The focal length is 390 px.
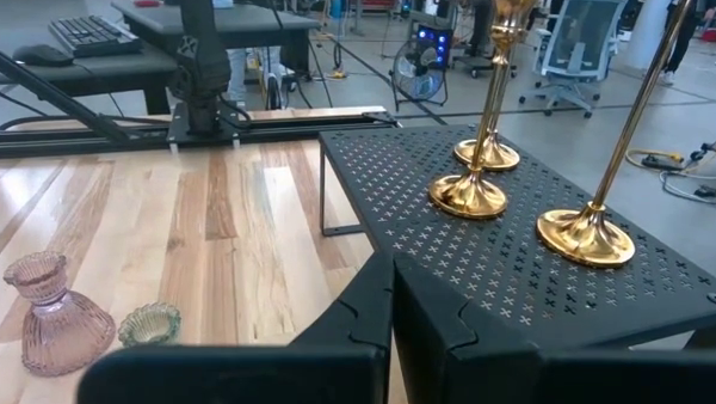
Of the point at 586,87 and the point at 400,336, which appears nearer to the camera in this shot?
the point at 400,336

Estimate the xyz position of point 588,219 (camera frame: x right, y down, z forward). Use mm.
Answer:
(162, 12, 273)

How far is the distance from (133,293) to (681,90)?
17.587ft

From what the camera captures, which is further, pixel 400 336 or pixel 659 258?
pixel 659 258

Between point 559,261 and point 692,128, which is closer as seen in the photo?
point 559,261

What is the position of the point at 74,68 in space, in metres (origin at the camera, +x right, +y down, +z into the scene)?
(-0.607, -0.285, 0.825)

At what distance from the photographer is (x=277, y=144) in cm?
72.0

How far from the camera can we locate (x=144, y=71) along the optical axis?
884mm

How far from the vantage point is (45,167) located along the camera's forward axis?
1.949 feet

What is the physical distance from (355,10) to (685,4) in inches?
228.93

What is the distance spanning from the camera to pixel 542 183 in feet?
1.18

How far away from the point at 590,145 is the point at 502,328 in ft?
10.99

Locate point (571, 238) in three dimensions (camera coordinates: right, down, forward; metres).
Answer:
(0.149, 0.026, 0.274)

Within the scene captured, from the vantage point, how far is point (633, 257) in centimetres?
27.5

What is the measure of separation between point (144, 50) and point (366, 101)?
2.68 meters

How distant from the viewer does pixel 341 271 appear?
0.44 m

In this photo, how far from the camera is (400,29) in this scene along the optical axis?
213.11 inches

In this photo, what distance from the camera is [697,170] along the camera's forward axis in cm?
262.5

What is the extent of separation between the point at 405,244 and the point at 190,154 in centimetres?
51.6

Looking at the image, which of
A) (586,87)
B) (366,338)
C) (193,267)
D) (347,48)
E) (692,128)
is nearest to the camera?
(366,338)

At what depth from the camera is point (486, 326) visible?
0.216ft

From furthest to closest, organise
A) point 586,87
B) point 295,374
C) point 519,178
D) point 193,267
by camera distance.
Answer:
1. point 586,87
2. point 193,267
3. point 519,178
4. point 295,374

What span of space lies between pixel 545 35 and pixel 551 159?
4.516ft
